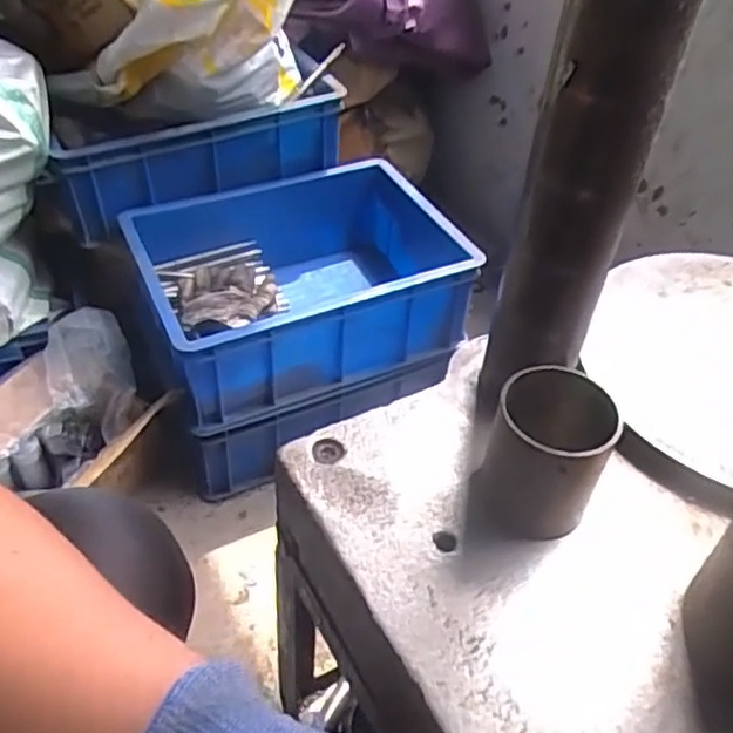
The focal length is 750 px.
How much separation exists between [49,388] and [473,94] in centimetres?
87.2

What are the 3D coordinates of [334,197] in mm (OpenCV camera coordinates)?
(-47, -251, 1111)

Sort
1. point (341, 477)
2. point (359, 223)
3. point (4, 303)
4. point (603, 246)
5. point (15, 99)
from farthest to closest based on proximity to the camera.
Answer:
point (359, 223), point (4, 303), point (15, 99), point (341, 477), point (603, 246)

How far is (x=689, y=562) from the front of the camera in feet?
1.579

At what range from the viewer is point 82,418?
97.5 cm

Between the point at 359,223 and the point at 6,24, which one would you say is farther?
the point at 359,223

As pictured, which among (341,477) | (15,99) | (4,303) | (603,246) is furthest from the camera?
(4,303)

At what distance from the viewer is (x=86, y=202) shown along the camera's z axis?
3.170 feet

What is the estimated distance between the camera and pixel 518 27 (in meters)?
1.251

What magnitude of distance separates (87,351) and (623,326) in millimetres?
690

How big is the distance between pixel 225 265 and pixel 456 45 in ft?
1.844

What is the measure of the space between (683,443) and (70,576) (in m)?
0.392

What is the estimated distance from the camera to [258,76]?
1019 mm

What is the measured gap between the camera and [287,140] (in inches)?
41.19

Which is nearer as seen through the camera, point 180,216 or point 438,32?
point 180,216

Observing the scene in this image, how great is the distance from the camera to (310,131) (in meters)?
1.052

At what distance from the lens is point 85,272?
1.113 metres

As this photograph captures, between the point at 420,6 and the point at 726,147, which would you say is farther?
the point at 420,6

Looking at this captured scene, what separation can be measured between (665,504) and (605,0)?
1.034ft

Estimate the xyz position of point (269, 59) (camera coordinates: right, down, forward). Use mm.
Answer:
(-135, -427, 1032)

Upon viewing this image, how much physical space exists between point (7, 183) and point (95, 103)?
0.179 meters

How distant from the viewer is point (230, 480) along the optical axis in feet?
3.223

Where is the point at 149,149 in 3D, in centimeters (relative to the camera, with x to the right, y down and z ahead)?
(-28.2, -28.2, 96.6)
